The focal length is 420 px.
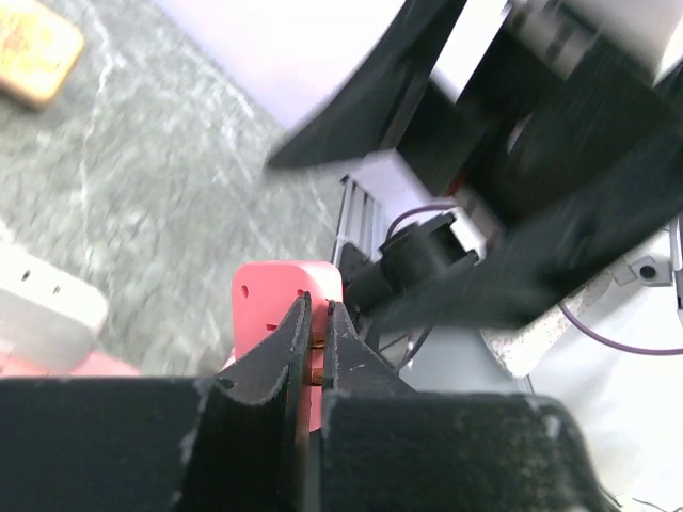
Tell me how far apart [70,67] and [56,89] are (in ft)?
0.066

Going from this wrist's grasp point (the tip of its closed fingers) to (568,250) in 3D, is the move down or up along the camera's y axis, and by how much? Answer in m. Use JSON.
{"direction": "up", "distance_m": 0.020}

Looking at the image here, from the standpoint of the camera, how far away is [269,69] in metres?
0.627

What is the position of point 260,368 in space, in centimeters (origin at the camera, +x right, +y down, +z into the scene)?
(-1.6, 2.2, 8.5)

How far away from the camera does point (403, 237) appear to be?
0.437 metres

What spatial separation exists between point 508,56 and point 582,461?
18.0 cm

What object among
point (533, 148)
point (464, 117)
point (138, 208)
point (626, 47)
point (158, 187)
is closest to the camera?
point (626, 47)

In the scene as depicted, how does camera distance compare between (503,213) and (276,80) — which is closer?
(503,213)

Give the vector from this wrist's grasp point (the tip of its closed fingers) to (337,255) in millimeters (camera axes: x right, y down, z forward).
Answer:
(3, -22, 411)

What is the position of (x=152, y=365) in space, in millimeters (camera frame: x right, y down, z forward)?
(-130, 74, 287)

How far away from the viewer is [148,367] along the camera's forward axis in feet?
0.931

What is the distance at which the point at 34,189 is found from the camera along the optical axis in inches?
11.47

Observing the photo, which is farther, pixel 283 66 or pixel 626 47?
pixel 283 66

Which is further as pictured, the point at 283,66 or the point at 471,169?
the point at 283,66

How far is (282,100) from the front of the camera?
25.77 inches

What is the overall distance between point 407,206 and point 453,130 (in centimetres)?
58.3

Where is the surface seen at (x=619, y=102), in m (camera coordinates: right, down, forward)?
(0.092, -0.051, 0.136)

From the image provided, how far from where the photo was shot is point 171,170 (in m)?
0.408

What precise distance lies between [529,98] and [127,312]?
0.280m

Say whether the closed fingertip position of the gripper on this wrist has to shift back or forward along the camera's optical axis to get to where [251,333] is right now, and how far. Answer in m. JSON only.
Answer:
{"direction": "forward", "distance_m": 0.024}

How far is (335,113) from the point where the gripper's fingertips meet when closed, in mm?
85

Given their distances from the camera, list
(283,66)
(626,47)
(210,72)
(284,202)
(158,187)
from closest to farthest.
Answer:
(626,47)
(158,187)
(284,202)
(210,72)
(283,66)

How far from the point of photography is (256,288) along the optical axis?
0.558 ft

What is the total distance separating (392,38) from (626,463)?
1674 millimetres

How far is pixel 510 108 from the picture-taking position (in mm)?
178

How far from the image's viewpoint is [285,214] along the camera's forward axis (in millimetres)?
518

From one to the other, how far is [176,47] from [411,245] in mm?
407
